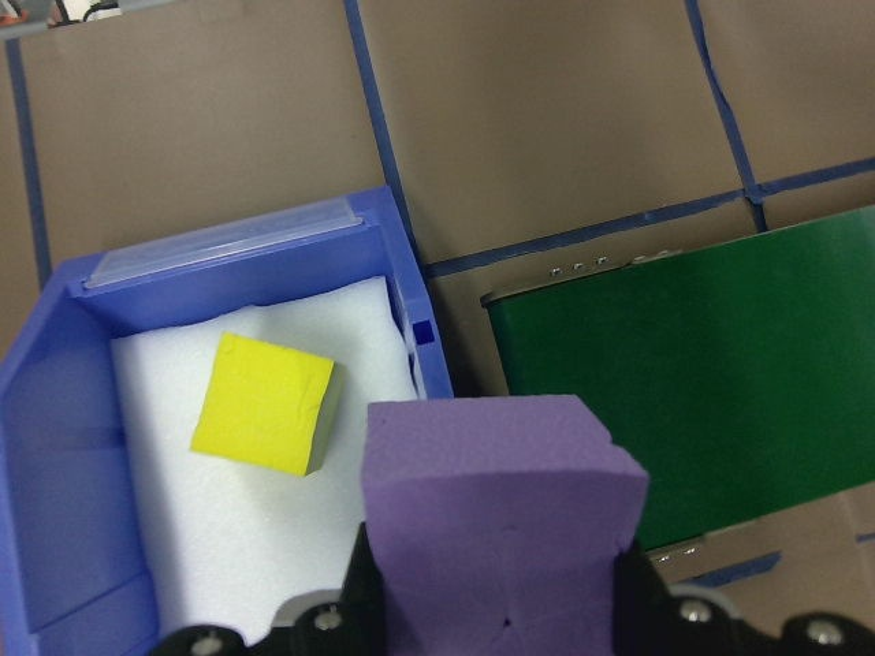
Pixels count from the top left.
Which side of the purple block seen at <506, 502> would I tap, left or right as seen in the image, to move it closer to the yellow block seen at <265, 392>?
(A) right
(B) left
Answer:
(A) right
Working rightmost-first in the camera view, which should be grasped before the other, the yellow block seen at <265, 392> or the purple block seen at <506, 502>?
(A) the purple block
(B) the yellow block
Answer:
(A) the purple block
